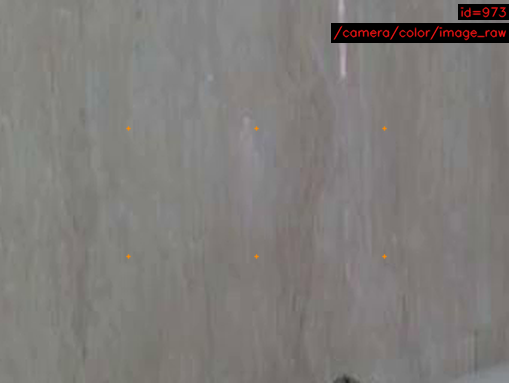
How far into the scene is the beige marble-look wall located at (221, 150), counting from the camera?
404 millimeters
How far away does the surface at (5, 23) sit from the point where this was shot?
359 millimeters
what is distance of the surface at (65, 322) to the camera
366 millimeters
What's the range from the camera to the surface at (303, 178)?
426 millimeters
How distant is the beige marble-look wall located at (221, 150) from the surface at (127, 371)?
148 millimeters
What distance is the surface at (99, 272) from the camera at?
374 millimeters
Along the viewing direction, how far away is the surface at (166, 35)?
392 millimeters
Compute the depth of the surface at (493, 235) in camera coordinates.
499 millimeters
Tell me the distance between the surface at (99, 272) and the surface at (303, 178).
174 millimeters
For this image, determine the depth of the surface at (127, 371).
378 millimeters
